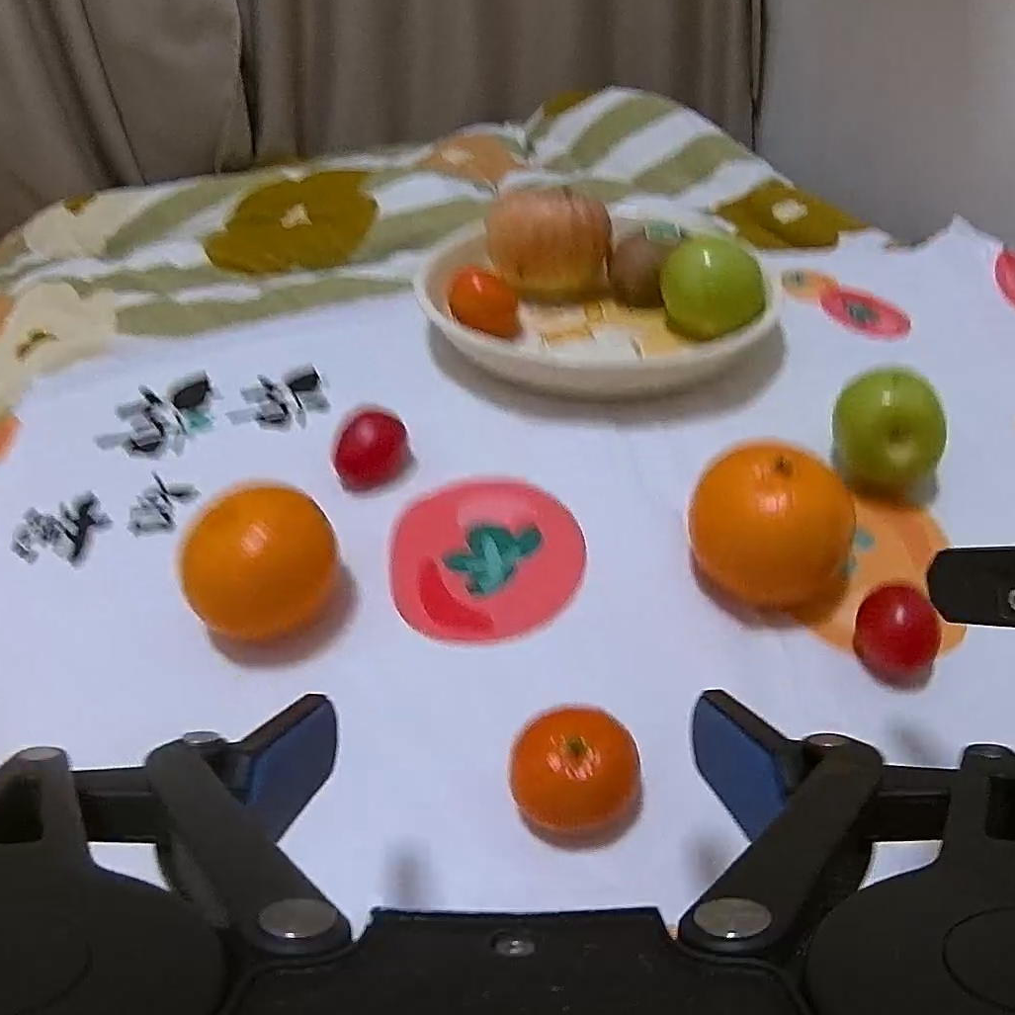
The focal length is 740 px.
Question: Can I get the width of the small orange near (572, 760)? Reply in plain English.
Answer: To grasp the small orange near (572, 760), the gripper must open about 3.5 cm.

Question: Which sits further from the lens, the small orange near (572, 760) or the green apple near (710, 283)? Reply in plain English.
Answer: Seen from the camera, of the green apple near (710, 283) and the small orange near (572, 760) the further one is the green apple.

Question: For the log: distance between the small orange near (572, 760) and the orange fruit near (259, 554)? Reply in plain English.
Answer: The direct distance between the small orange near (572, 760) and the orange fruit near (259, 554) works out to 12.1 cm.

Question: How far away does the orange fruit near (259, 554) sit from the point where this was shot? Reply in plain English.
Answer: The distance between the lens and the orange fruit near (259, 554) is 23.3 cm.

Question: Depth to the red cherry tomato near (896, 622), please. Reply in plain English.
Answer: The range from the camera to the red cherry tomato near (896, 622) is 22.2 cm.

